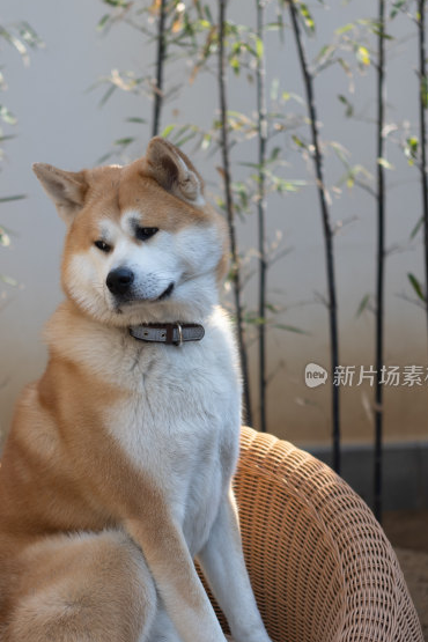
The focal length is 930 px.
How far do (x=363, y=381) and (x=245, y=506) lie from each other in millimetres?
1716

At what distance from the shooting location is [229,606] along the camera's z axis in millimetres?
1966

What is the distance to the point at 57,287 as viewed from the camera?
12.4 feet

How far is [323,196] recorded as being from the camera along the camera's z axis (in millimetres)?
2987

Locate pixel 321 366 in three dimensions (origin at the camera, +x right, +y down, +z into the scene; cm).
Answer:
(44, 19, 386)

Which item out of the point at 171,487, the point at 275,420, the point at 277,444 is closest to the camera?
the point at 171,487

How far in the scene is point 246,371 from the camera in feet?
11.9

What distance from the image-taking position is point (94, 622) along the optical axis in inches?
65.7

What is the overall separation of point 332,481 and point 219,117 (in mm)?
1993

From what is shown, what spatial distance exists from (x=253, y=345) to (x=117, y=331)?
6.92 feet

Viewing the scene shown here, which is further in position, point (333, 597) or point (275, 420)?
point (275, 420)

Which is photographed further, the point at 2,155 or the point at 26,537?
the point at 2,155

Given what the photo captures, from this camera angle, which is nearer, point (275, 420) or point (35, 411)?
point (35, 411)

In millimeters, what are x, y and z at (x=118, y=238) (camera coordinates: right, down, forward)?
(-183, -157, 1785)

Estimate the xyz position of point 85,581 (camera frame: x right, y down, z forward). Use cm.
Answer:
(-24, 49, 170)

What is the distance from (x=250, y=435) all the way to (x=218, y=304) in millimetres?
477

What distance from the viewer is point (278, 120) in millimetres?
3732

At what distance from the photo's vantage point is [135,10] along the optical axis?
3631 mm

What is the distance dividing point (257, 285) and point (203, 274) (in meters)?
2.01

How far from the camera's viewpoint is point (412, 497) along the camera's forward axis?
389 cm

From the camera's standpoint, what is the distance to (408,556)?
3.36 m

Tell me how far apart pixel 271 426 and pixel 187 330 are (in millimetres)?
2135

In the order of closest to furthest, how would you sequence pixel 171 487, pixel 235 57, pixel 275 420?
pixel 171 487 → pixel 235 57 → pixel 275 420
